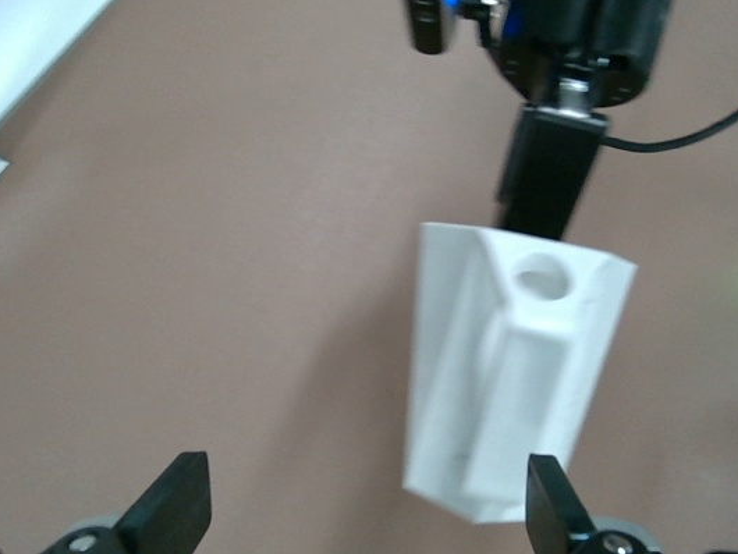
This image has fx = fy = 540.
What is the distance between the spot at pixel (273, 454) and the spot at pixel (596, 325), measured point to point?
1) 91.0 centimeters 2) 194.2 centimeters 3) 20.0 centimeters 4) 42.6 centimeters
4
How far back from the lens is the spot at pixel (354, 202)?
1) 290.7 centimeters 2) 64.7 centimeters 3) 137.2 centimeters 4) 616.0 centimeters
2
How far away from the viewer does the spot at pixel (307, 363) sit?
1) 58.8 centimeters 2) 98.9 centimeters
1
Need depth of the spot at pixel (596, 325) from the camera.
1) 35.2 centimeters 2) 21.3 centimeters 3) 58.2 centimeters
2
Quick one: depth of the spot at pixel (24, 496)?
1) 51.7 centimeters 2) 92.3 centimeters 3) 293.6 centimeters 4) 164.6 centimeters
1
